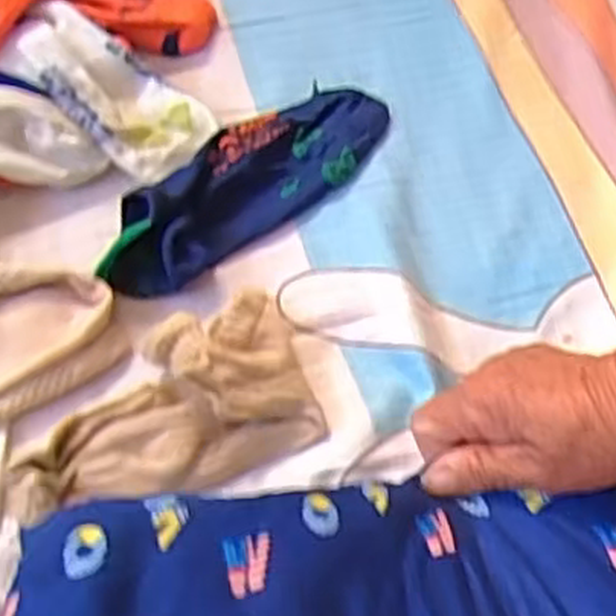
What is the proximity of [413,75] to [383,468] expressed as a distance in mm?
256

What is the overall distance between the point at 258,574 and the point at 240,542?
0.045 feet

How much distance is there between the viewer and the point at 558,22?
57.1 centimetres

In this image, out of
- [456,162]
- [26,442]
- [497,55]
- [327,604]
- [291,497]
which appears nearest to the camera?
[327,604]

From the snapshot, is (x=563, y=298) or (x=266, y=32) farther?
(x=266, y=32)

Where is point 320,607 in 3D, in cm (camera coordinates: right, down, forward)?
(0.4, 10.0, 30.7)

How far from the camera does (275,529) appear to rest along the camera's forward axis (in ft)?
1.069

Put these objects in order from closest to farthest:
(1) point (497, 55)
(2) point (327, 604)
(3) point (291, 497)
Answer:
(2) point (327, 604)
(3) point (291, 497)
(1) point (497, 55)

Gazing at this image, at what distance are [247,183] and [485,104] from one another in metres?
0.159

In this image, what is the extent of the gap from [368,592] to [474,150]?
0.919ft

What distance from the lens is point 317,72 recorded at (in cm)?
53.8

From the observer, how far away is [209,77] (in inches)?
20.84

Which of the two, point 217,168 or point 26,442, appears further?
point 217,168

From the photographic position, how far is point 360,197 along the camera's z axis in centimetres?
48.2

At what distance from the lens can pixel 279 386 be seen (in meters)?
0.403

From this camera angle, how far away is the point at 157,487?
1.262 feet

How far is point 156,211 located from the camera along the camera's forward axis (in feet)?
1.427

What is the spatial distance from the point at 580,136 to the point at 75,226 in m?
0.285

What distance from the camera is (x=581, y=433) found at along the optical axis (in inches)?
13.78

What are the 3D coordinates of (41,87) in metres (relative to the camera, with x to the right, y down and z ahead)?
(-0.144, -0.119, 0.488)

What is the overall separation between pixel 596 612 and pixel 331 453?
4.93 inches

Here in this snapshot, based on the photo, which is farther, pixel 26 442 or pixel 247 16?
pixel 247 16

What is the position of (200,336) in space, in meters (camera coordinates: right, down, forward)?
(-0.047, 0.012, 0.401)
